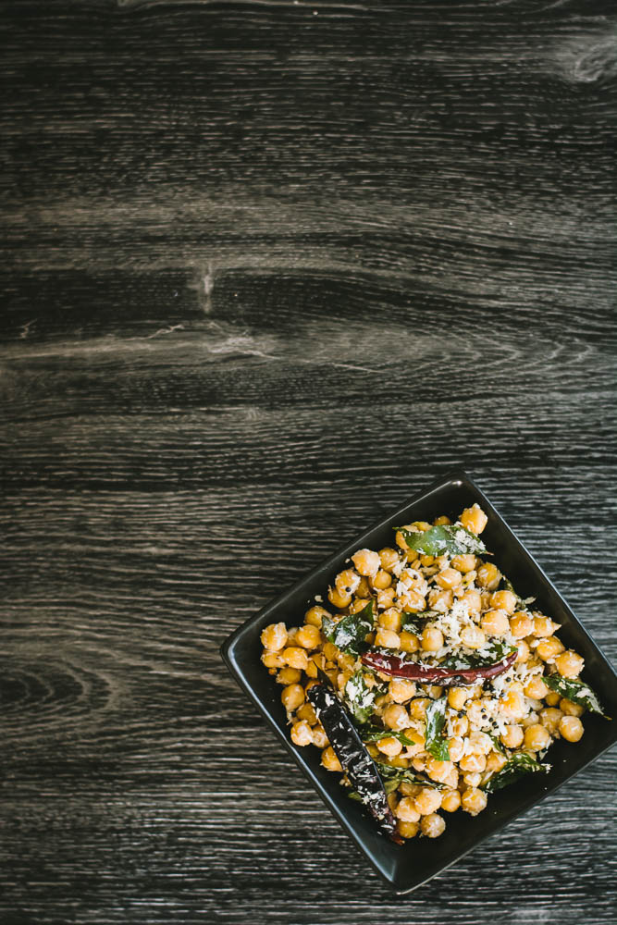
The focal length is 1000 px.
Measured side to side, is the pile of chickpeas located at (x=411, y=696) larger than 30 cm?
No.

